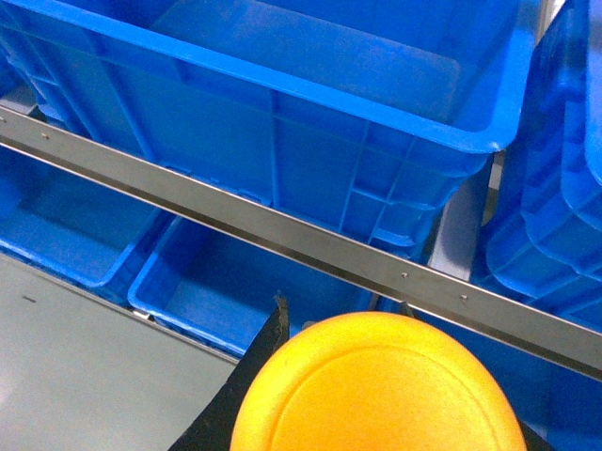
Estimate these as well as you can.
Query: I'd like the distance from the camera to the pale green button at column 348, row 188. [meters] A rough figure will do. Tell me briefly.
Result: This image doesn't seem to have a pale green button in it.
